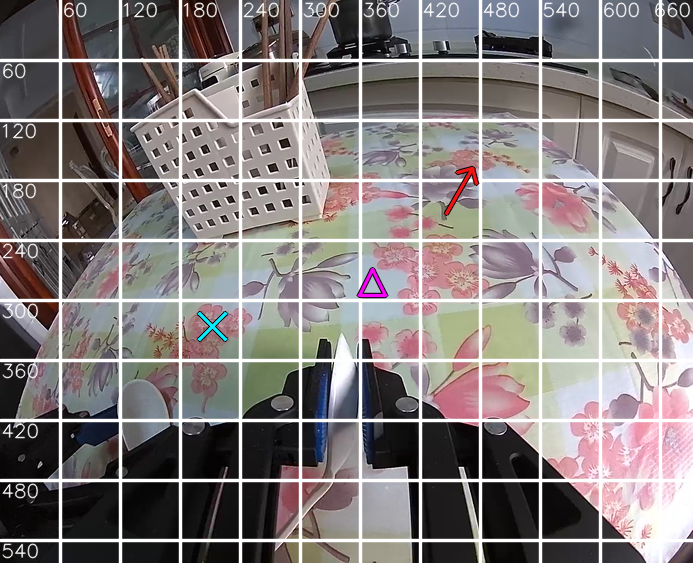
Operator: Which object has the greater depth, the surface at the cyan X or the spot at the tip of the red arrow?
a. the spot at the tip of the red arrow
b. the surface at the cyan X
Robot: a.
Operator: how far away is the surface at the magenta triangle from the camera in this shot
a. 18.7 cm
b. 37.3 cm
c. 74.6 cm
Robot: a.
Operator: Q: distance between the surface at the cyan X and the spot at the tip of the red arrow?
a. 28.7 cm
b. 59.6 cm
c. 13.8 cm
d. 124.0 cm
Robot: a.
